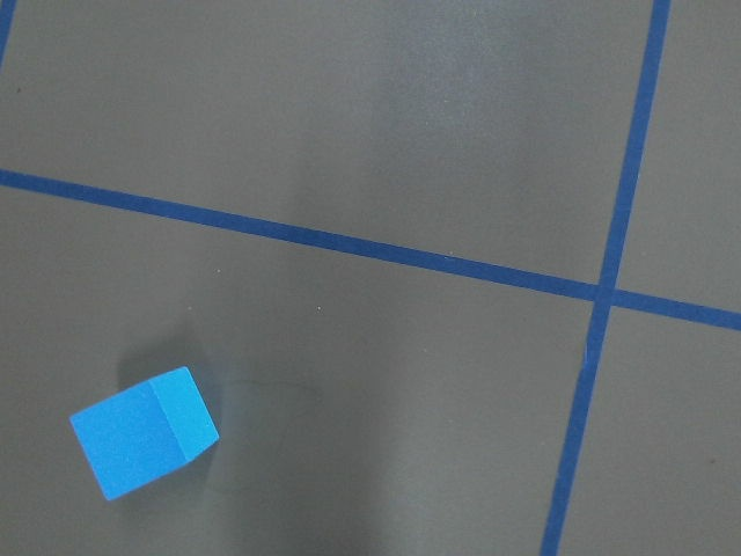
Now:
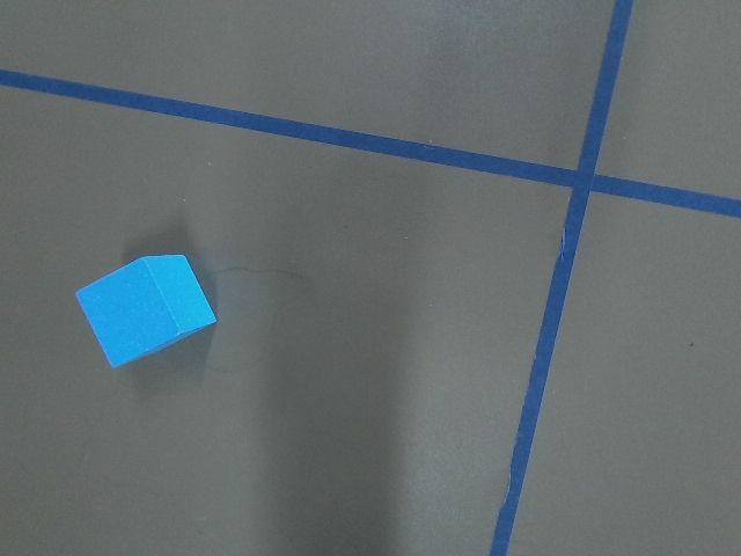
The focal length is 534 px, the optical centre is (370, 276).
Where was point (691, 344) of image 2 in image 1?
[713, 461]
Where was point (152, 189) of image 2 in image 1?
[153, 295]
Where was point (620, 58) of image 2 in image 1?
[637, 176]
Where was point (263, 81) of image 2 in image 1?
[277, 186]
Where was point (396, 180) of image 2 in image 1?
[415, 290]
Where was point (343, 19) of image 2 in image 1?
[361, 127]
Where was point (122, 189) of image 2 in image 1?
[120, 294]
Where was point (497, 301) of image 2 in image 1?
[519, 417]
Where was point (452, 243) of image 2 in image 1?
[472, 357]
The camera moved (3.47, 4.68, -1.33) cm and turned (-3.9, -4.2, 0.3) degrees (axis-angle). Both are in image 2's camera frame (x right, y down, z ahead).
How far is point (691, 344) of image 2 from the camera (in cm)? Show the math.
In image 1: (713, 461)
Lens distortion: small
Without the rotation = (713, 461) rotated by (3.9, 4.2, -0.3) degrees = (764, 428)
Parallax in y = 428 − 344 = 84 px
Pixels from centre = 428 − 276 = 152 px
Depth = (focal length × move down − pixels from centre × move ahead) ÷ parallax = (534 × 4.68 − 152 × (-1.33)) ÷ 84 = (2499.12 − (-202.16)) ÷ 84 = 2701.28 ÷ 84 = 32.2 cm
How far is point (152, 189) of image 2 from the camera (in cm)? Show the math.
In image 1: (153, 295)
Lens distortion: small
Without the rotation = (153, 295) rotated by (3.9, 4.2, -0.3) degrees = (197, 260)
Parallax in y = 260 − 189 = 71 px
Pixels from centre = 260 − 276 = -16 px
Depth = (focal length × move down − pixels from centre × move ahead) ÷ parallax = (534 × 4.68 − (-16) × (-1.33)) ÷ 71 = (2499.12 − 21.28) ÷ 71 = 2477.84 ÷ 71 = 34.9 cm
